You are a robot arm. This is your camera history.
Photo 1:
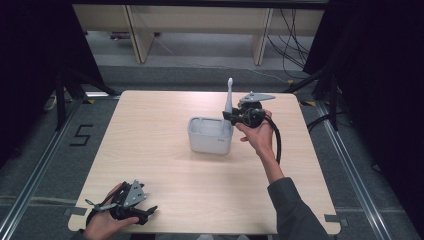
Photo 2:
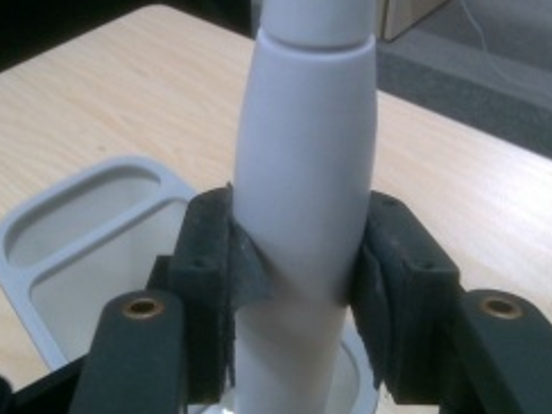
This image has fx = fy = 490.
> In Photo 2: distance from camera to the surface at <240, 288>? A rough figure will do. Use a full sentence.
The z-distance from the camera to the surface at <240, 288> is 0.08 metres.
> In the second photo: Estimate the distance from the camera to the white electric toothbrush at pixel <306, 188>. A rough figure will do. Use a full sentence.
Judging by eye, the white electric toothbrush at pixel <306, 188> is 0.08 metres from the camera.
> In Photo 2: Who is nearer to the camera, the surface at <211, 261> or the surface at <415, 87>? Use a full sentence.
Of the surface at <211, 261> and the surface at <415, 87>, the shallower in depth is the surface at <211, 261>.
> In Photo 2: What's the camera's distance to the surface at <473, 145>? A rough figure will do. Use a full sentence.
The surface at <473, 145> sits 0.38 metres from the camera.
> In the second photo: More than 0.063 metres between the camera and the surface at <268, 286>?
Yes.
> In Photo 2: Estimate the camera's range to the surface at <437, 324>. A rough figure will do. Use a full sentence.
Judging by eye, the surface at <437, 324> is 0.08 metres from the camera.
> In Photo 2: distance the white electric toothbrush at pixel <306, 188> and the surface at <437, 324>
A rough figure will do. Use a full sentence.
The direct distance between the white electric toothbrush at pixel <306, 188> and the surface at <437, 324> works out to 0.03 metres.
